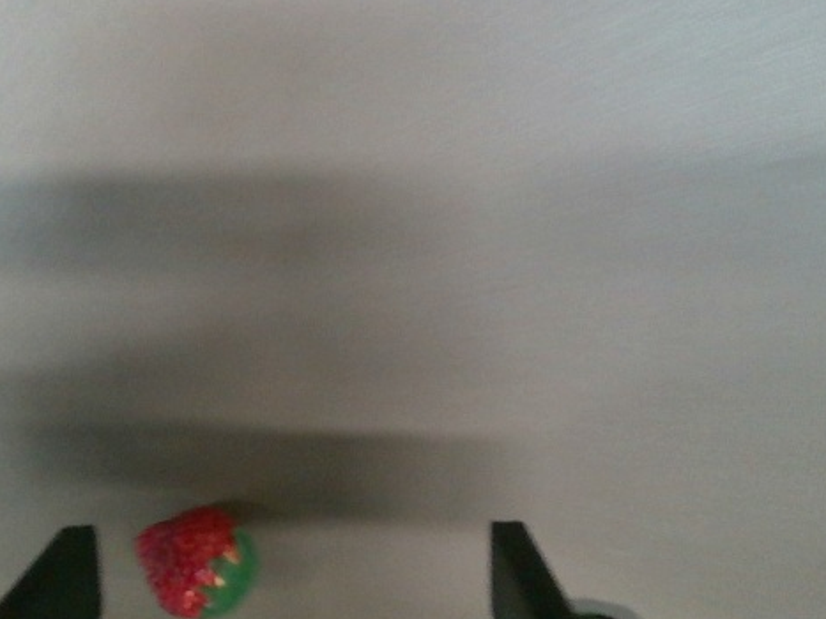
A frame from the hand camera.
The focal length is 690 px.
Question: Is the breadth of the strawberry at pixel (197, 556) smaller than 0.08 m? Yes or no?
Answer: Yes.

